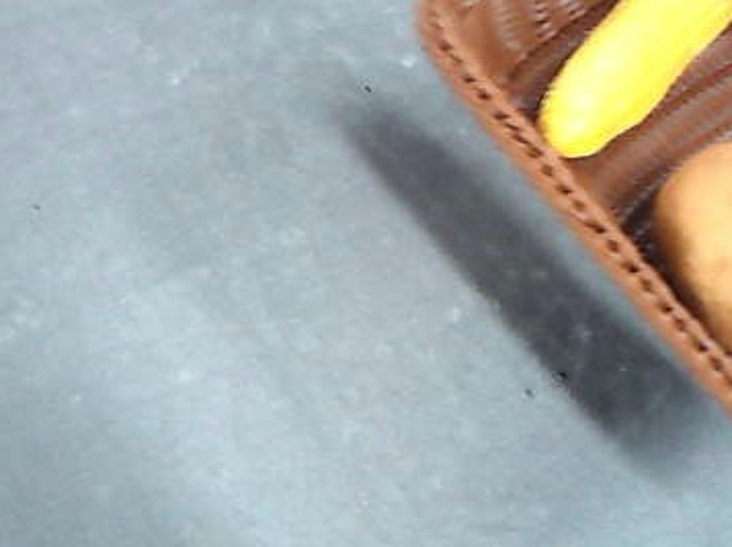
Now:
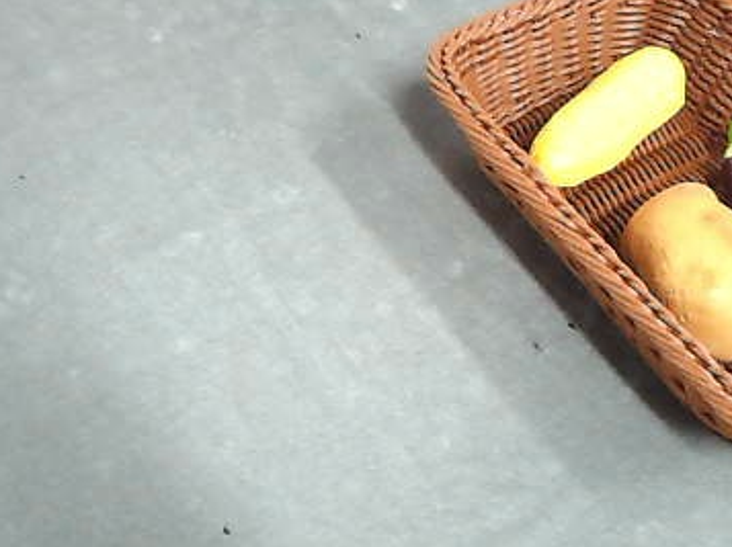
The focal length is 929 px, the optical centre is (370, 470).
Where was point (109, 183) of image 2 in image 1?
[121, 217]
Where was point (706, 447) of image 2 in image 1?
[690, 501]
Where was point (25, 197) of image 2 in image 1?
[39, 227]
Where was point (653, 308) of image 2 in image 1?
moved
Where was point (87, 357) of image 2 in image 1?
[91, 383]
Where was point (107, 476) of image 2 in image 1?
[105, 500]
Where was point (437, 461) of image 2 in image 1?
[429, 500]
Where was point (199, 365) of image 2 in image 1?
[200, 396]
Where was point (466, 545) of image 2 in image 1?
out of view
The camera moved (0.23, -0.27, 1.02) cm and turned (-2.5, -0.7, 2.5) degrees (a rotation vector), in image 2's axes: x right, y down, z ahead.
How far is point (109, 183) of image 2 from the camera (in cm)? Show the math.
Match in image 1: (121, 217)
Lens distortion: small
Corrected for the turn = (121, 217) rotated by (2.5, 0.7, -2.5) degrees = (118, 185)
Shift in x = 118 - 109 = 9 px, too small to triangulate
Depth by eye ~ 51.7 cm
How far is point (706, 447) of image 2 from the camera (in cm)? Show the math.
Match in image 1: (690, 501)
Lens distortion: small
Corrected for the turn = (690, 501) rotated by (2.5, 0.7, -2.5) degrees = (703, 446)
Shift in x = 703 - 706 = -3 px, too small to triangulate
Depth by eye ~ 47.1 cm
